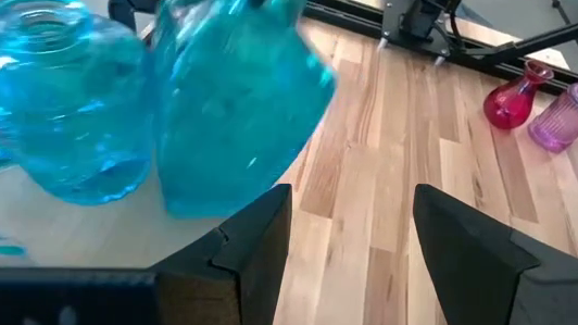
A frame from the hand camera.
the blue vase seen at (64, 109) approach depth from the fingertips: 3.2 cm
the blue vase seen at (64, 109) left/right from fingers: Left: 11.0 cm
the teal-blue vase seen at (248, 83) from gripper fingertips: 5.6 cm
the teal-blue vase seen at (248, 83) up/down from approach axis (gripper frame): Up: 3.1 cm
